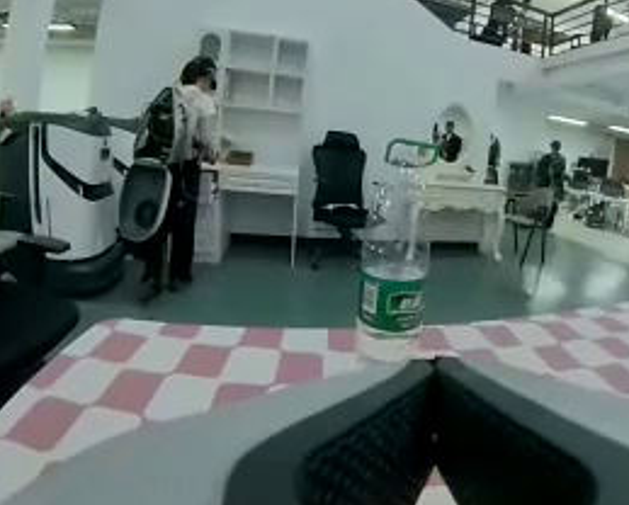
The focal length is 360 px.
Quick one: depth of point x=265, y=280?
about 284.1 cm
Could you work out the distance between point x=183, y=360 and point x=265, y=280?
about 229.6 cm
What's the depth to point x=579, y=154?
about 542.0 cm
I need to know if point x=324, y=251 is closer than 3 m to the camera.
no
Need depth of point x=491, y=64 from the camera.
about 318.9 cm
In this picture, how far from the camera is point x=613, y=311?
about 66.5 cm
